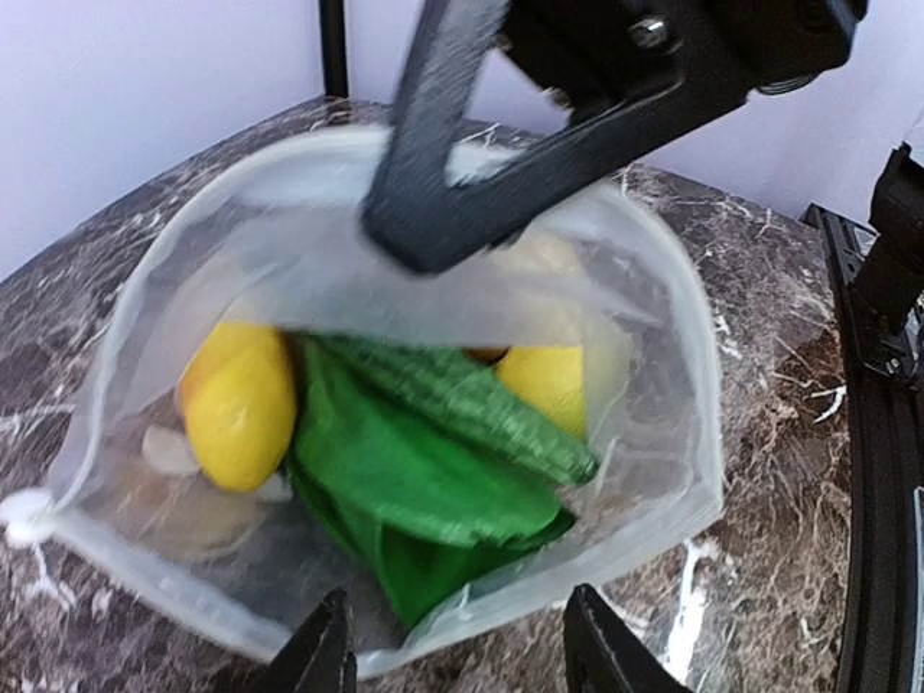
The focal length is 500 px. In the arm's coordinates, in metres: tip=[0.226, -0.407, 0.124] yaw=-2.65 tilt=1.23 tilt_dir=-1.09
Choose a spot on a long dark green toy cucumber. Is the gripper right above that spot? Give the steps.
Long dark green toy cucumber: pixel (435, 381)
Where the gripper would land: (452, 683)
Gap right in the picture ~ -0.008 m
Gap up in the picture ~ 0.083 m
Picture right, in the arm's axes = (cos(yaw), sin(yaw)) = (cos(-2.65), sin(-2.65)) = (-0.882, -0.472)
Picture up, in the arm's axes = (-sin(yaw), cos(yaw)) = (0.472, -0.882)
Move = gap right * picture right + gap up * picture up = -0.008 * (-0.882, -0.472) + 0.083 * (0.472, -0.882) = (0.046, -0.069) m
Goal = tip + move = (0.226, -0.407) + (0.046, -0.069) = (0.272, -0.476) m
Length of the move = sqrt(0.046**2 + (-0.069)**2) = 0.083 m
Lined up (within 0.02 m)? 0.083 >= 0.02, so no
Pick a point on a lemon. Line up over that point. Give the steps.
Lemon: pixel (238, 386)
Where the gripper would land: (452, 683)
Gap right in the picture ~ -0.081 m
Gap up in the picture ~ 0.086 m
Picture right, in the arm's axes = (cos(yaw), sin(yaw)) = (cos(-2.65), sin(-2.65)) = (-0.882, -0.472)
Picture up, in the arm's axes = (-sin(yaw), cos(yaw)) = (0.472, -0.882)
Move = gap right * picture right + gap up * picture up = -0.081 * (-0.882, -0.472) + 0.086 * (0.472, -0.882) = (0.112, -0.038) m
Goal = tip + move = (0.226, -0.407) + (0.112, -0.038) = (0.338, -0.445) m
Length of the move = sqrt(0.112**2 + (-0.038)**2) = 0.118 m
Lined up already (within 0.02 m)? 0.118 >= 0.02, so no
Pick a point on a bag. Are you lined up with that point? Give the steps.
Bag: pixel (162, 540)
Where the gripper would land: (452, 683)
Gap right in the picture ~ -0.143 m
Gap up in the picture ~ 0.053 m
Picture right, in the arm's axes = (cos(yaw), sin(yaw)) = (cos(-2.65), sin(-2.65)) = (-0.882, -0.472)
Picture up, in the arm's axes = (-sin(yaw), cos(yaw)) = (0.472, -0.882)
Move = gap right * picture right + gap up * picture up = -0.143 * (-0.882, -0.472) + 0.053 * (0.472, -0.882) = (0.151, 0.021) m
Goal = tip + move = (0.226, -0.407) + (0.151, 0.021) = (0.377, -0.386) m
Length of the move = sqrt(0.151**2 + 0.021**2) = 0.152 m
Lined up (within 0.02 m)? 0.152 >= 0.02, so no
